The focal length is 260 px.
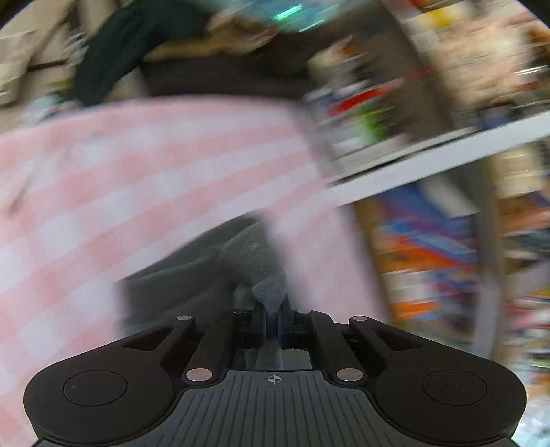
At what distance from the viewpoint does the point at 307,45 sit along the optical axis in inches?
12.03

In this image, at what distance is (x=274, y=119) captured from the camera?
36.4 cm

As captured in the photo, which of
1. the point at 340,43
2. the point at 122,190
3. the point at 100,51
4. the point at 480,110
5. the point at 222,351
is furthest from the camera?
the point at 340,43

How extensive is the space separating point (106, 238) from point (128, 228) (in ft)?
0.07

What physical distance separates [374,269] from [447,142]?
0.32 metres

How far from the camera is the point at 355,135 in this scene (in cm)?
47.8

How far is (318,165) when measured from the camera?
0.43 m

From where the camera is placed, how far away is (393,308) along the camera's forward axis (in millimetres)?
564

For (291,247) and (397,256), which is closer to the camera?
(291,247)

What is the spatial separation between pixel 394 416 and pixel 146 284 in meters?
0.17

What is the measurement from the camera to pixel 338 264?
0.40 metres

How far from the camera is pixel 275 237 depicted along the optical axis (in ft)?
0.98

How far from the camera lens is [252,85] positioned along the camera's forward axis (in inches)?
11.91

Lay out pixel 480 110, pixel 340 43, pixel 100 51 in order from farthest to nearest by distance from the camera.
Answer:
pixel 340 43
pixel 480 110
pixel 100 51

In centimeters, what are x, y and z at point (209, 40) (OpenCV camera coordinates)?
(-8.7, -26.0, 25.7)

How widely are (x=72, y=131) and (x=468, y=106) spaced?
571mm

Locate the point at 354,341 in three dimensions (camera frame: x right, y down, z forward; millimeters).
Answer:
(28, 37, 84)

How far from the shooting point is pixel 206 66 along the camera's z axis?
0.815 ft

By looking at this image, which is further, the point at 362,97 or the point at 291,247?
the point at 362,97

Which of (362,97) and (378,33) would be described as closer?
(362,97)

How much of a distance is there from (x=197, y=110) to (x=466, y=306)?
0.71m

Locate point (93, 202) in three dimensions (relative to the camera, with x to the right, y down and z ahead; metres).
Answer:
(-0.134, -0.026, 0.152)

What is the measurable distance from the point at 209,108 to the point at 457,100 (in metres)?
0.46
